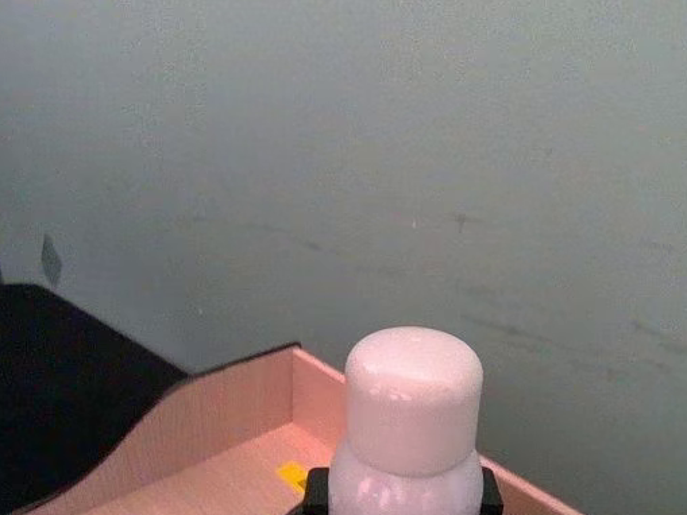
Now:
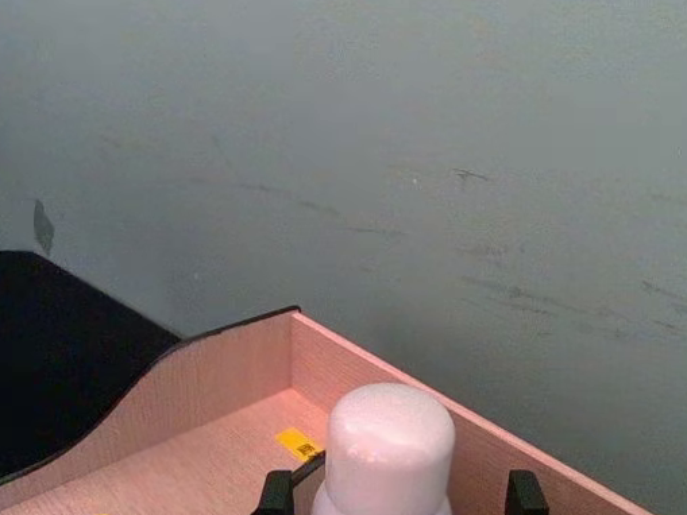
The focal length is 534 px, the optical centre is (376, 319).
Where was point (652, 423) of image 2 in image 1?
[647, 459]
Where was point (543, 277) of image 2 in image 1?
[538, 316]
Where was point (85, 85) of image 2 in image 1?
[96, 128]
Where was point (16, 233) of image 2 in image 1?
[24, 266]
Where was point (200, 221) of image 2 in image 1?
[205, 258]
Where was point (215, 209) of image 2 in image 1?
[220, 247]
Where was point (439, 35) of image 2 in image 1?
[435, 90]
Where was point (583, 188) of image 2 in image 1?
[575, 233]
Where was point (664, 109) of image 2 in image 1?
[648, 162]
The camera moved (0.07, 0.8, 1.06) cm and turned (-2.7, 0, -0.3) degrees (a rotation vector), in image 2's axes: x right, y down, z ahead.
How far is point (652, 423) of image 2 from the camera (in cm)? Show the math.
In image 1: (647, 459)
Lens distortion: small
With the camera's turn undone = (647, 459) rotated by (2.7, 0, 0.3) degrees = (643, 434)
Parallax in y = 434 - 423 = 11 px
Pixels from centre = 434 - 319 = 115 px
Depth = (focal length * move down - pixels from centre * move ahead) / parallax = (534 * 0.8 - 115 * 1.06) / 11 = (427.2 - 121.9) / 11 = 305.3 / 11 = 27.8 cm
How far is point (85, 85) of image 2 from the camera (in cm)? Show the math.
In image 1: (96, 128)
Lens distortion: small
With the camera's turn undone = (96, 128) rotated by (2.7, 0, 0.3) degrees = (92, 98)
Parallax in y = 98 - 85 = 13 px
Pixels from centre = 98 - 319 = -221 px
Depth = (focal length * move down - pixels from centre * move ahead) / parallax = (534 * 0.8 - (-221) * 1.06) / 13 = (427.2 - (-234.26)) / 13 = 661.46 / 13 = 50.9 cm
